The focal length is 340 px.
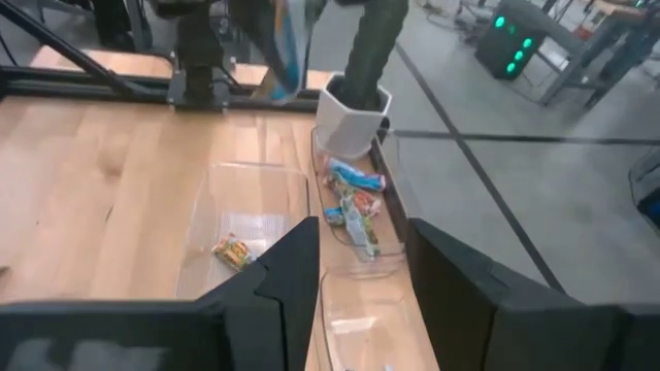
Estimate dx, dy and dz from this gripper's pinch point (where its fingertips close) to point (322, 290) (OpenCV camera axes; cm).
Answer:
(-2.3, 15.1, 42.0)

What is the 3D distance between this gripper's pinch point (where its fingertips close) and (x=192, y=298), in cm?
44.3

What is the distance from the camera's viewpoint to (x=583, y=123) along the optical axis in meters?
3.35

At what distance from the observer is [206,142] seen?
0.69m

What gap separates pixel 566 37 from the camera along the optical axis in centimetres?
316.8

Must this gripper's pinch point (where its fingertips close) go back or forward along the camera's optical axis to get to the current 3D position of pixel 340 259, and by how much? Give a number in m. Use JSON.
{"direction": "forward", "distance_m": 0.464}

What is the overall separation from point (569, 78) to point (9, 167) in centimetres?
416.1

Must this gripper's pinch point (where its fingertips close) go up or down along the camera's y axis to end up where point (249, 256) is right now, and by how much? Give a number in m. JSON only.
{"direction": "down", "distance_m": 0.093}

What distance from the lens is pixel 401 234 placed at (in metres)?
0.62

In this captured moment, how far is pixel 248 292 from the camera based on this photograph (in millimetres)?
62

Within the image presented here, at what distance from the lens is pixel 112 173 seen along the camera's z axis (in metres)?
0.59

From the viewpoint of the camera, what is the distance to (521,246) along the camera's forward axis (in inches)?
77.07

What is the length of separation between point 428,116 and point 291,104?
220.9cm

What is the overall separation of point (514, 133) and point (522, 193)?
0.81 m

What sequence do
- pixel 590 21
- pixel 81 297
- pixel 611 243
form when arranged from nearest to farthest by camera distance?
1. pixel 81 297
2. pixel 611 243
3. pixel 590 21

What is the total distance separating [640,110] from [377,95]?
487.4 centimetres

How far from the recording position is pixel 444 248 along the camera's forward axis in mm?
83

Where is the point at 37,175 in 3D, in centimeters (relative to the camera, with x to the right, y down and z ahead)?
(-49.3, -1.3, 55.4)

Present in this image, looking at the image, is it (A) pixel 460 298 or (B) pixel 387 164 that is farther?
(B) pixel 387 164

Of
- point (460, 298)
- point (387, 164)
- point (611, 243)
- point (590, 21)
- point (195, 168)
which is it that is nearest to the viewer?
point (460, 298)

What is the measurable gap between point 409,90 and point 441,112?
381mm

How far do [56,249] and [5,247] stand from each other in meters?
0.06

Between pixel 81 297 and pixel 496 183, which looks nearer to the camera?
pixel 81 297

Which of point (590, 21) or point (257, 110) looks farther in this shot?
point (590, 21)

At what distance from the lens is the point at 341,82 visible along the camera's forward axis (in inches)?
26.77

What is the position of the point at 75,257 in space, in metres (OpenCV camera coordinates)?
(-0.369, 0.107, 0.478)

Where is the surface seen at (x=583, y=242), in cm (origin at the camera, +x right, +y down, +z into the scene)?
(161.6, 37.8, 209.9)
